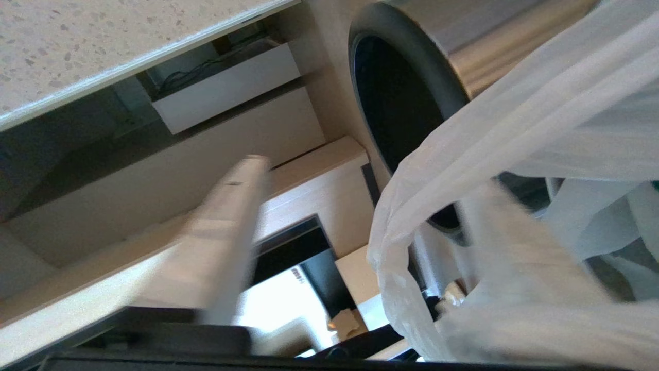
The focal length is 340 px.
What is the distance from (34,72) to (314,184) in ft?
4.621

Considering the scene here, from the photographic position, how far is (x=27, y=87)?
0.191 meters

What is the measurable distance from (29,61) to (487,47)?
0.844 ft

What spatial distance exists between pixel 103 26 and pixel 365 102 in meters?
0.236

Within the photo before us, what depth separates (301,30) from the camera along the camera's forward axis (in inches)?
64.05

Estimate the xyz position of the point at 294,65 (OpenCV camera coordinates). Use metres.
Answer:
(-0.212, -0.760, 2.029)

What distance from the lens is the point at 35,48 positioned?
0.181 meters

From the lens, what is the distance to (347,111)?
5.119 ft

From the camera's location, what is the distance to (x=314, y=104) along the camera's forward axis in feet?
6.589

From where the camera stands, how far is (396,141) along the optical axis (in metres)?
0.366

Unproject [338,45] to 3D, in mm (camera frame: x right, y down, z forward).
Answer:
(34, -549, 1266)

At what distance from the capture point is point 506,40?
0.191 meters

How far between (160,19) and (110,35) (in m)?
0.029

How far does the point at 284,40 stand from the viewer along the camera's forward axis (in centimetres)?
197.1

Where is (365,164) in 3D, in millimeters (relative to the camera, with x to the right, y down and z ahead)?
(179, -126, 1658)

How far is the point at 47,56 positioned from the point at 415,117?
0.301 metres

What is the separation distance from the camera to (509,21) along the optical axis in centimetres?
19.2

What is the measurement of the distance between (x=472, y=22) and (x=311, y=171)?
1447 millimetres
